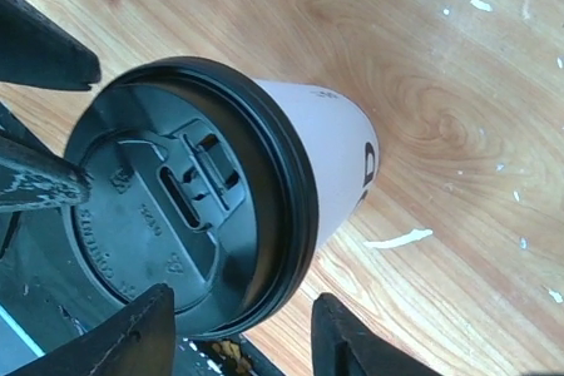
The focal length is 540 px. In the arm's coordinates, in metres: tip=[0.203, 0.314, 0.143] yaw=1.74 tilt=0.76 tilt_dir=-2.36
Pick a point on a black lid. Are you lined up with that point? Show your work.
Black lid: at (196, 219)
Where the gripper would land, going straight down: (245, 295)
Gap right in the picture ≈ -0.016 m
Gap up in the picture ≈ 0.019 m
Picture right, in the arm's axes = (cos(yaw), sin(yaw)) = (cos(1.74), sin(1.74)) = (-0.168, 0.986)
Picture up, in the arm's axes = (-sin(yaw), cos(yaw)) = (-0.986, -0.168)
Move = gap right × picture right + gap up × picture up = -0.016 × (-0.168, 0.986) + 0.019 × (-0.986, -0.168) = (-0.016, -0.019) m
Goal = tip + move = (0.203, 0.314) + (-0.016, -0.019) = (0.187, 0.295) m
Length of the move = √((-0.016)² + (-0.019)²) = 0.025 m
Lined up (within 0.02 m)? 0.025 ≥ 0.02, so no
